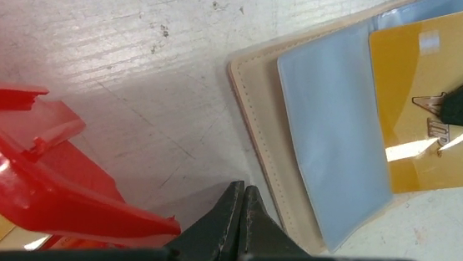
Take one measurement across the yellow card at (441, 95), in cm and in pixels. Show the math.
True span: about 8.1 cm
Edge pixels: (433, 19), (451, 186)
Span in pixels = sqrt((451 - 433)^2 + (186 - 19)^2) = 168 px
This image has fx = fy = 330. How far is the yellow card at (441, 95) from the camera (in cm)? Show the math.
Depth = focal length * true span / span in pixels = 330 * 8.1 / 168 = 15.9 cm
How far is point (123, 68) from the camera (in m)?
0.128
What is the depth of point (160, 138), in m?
0.137
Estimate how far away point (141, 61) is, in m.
0.130
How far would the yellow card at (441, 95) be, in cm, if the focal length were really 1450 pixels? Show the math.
Depth = focal length * true span / span in pixels = 1450 * 8.1 / 168 = 69.9 cm
